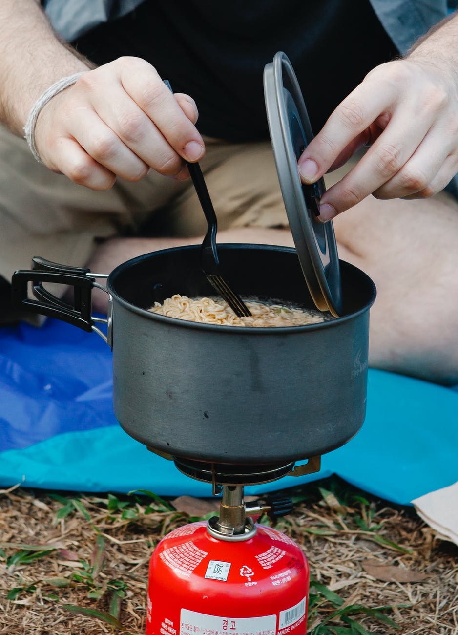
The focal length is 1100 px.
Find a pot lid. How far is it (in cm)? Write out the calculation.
Pixel: (294, 190)
Opposite edges: (275, 55), (332, 314)
Size in pixels = √((332 - 275)² + (314 - 55)²) = 265 px
Physical size ≈ 17.0 cm
Distance = focal length · physical size / size in pixels = 1100 · 17.0 / 265 = 70.6 cm
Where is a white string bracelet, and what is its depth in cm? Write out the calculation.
Pixel: (42, 105)
Opposite edges: (27, 145), (82, 70)
Size in pixels = √((82 - 27)² + (145 - 70)²) = 93 px
Physical size ≈ 7.1 cm
Distance = focal length · physical size / size in pixels = 1100 · 7.1 / 93 = 84.0 cm
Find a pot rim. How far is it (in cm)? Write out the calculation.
Pixel: (223, 326)
Opposite edges: (106, 285), (370, 306)
Size in pixels = √((370 - 106)² + (306 - 285)²) = 265 px
Physical size ≈ 16.3 cm
Distance = focal length · physical size / size in pixels = 1100 · 16.3 / 265 = 67.7 cm
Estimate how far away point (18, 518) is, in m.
0.98
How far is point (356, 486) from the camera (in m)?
1.03
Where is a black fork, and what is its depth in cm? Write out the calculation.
Pixel: (211, 241)
Opposite edges: (165, 79), (238, 315)
Size in pixels = √((238 - 165)² + (315 - 79)²) = 247 px
Physical size ≈ 18.1 cm
Distance = focal length · physical size / size in pixels = 1100 · 18.1 / 247 = 80.6 cm
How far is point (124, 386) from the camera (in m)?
0.72
